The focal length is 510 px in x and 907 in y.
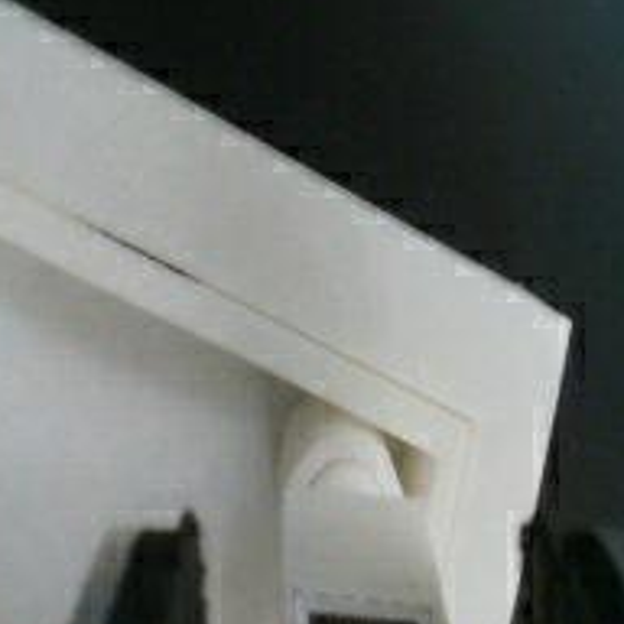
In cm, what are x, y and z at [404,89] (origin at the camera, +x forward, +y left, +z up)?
(14.3, -2.6, 3.5)

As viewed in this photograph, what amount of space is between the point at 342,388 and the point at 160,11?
2.89 inches

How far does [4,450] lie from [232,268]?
0.248ft

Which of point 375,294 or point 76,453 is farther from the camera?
point 76,453

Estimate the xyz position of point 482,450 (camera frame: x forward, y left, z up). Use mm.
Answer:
(128, -43, -20)

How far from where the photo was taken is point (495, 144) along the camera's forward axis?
147 mm

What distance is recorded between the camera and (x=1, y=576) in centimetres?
14.8

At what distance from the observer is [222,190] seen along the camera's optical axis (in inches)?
4.56

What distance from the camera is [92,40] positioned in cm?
13.6

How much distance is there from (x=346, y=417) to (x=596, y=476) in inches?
3.49

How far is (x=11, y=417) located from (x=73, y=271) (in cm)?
4.6

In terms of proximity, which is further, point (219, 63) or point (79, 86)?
point (219, 63)

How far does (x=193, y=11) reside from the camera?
0.449 feet

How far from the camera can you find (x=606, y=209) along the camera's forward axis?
0.15 metres

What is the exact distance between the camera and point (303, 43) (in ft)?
0.46

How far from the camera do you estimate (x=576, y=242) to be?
15.2 cm

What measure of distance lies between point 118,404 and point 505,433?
0.10 m

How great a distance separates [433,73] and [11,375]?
125mm

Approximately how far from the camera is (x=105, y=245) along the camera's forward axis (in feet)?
0.38

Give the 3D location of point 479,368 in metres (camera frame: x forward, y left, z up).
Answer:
(0.126, -0.041, -0.008)

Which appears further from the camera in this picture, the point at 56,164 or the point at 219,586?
the point at 219,586
